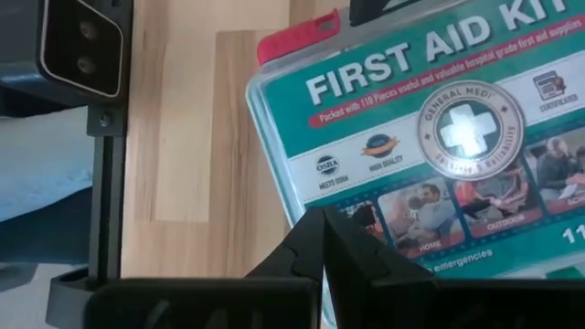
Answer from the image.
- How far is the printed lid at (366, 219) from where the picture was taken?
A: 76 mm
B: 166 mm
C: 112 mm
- C: 112 mm
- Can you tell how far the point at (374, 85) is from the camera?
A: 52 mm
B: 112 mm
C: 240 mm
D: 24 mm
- B: 112 mm
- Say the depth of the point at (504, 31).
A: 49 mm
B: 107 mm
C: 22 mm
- B: 107 mm
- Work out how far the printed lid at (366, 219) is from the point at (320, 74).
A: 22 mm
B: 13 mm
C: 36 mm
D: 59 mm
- D: 59 mm
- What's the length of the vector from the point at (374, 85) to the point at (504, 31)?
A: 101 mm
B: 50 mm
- B: 50 mm
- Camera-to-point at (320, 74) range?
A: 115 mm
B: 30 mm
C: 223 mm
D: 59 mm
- A: 115 mm
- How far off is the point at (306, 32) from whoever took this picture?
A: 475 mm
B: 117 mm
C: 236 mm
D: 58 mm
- B: 117 mm
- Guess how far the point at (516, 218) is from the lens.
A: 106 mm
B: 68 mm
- A: 106 mm
